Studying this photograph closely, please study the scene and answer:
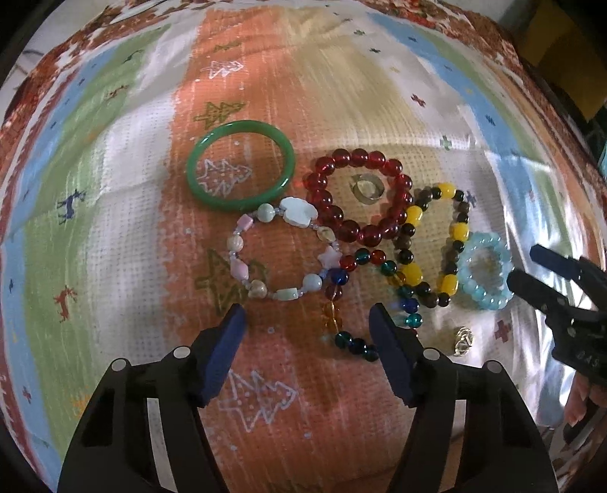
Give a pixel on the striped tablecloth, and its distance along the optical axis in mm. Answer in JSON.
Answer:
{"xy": [114, 235], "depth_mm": 116}

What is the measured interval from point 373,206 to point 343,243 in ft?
0.110

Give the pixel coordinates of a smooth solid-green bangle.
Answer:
(240, 166)

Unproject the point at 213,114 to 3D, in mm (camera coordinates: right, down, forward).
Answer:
(-76, -109, 153)

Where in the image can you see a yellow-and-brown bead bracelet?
(436, 246)

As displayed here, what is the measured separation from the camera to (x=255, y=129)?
0.497ft

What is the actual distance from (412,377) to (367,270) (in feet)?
0.249

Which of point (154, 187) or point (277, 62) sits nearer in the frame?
point (154, 187)

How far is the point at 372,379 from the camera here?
0.377 feet

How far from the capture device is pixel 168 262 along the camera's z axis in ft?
0.389

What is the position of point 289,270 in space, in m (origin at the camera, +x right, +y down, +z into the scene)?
(-0.010, 0.011, 0.129)

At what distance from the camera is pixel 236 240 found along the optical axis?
0.126 m

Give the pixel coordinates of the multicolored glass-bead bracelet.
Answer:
[364, 299]

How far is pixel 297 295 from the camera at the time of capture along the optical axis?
12.4 cm

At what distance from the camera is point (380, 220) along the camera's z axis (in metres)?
0.142

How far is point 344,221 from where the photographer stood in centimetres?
13.8

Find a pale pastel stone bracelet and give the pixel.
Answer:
(281, 252)

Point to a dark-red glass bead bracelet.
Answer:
(359, 201)

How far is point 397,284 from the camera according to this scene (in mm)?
132

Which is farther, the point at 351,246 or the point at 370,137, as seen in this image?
the point at 370,137

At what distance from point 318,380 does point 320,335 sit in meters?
0.026

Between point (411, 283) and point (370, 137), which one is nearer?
point (411, 283)
